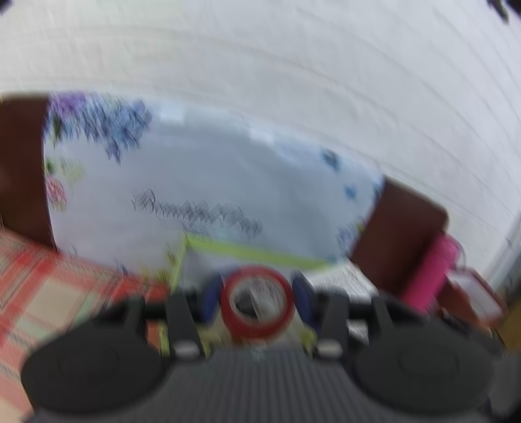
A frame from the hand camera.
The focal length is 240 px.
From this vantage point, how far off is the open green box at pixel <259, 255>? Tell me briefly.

34 cm.

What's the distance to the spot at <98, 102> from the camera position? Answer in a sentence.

The depth is 22 cm.

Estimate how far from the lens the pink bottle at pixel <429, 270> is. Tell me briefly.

Depth: 36 cm.

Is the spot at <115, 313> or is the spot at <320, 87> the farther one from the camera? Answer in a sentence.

The spot at <320, 87> is the more distant one.

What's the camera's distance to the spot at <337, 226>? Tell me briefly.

Close to 34 cm.

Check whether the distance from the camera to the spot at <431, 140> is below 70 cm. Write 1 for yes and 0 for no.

1

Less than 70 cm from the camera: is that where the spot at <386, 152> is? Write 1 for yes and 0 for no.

1

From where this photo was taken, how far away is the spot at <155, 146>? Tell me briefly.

26 cm or so.

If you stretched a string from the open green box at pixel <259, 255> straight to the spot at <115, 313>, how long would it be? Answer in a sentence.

That's roughly 26 cm.

